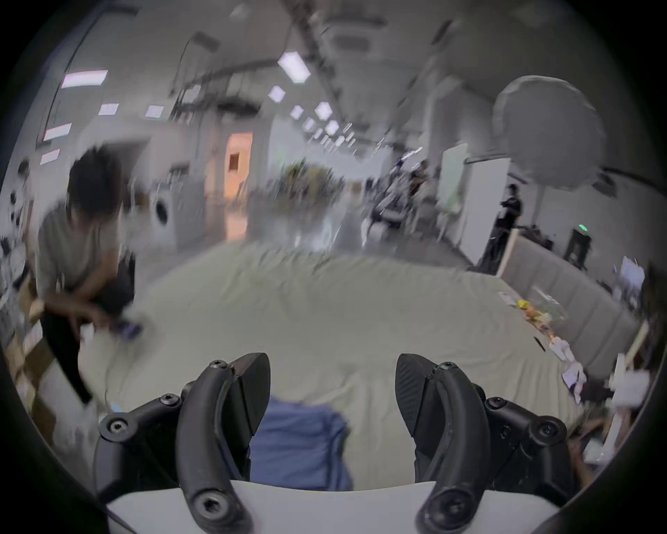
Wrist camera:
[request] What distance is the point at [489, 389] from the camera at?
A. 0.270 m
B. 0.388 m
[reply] B
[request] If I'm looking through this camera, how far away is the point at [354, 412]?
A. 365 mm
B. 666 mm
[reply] A
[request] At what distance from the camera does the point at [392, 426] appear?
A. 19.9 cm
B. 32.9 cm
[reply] B
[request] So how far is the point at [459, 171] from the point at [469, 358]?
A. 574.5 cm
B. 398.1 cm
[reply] B
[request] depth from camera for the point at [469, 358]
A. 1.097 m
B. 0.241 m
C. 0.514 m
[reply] C
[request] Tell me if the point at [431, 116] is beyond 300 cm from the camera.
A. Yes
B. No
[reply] A
